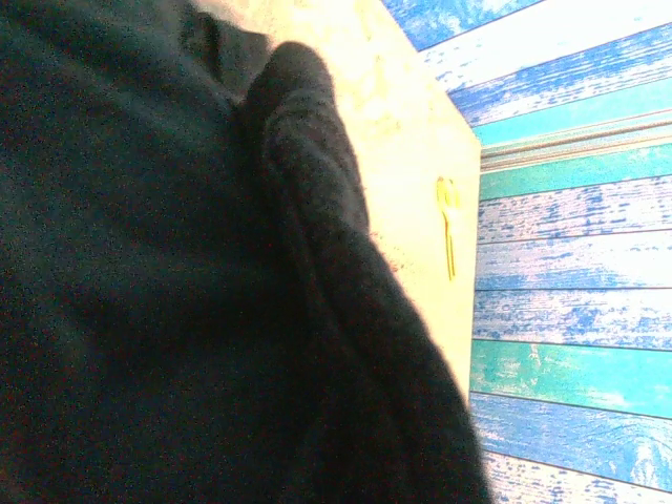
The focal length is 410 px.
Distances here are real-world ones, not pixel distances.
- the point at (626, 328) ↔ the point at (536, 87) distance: 35 cm.
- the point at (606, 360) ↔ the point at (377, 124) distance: 44 cm.
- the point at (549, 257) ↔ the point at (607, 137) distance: 20 cm.
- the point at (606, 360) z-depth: 54 cm.
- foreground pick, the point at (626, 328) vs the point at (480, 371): The point at (626, 328).
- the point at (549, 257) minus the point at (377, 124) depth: 21 cm.
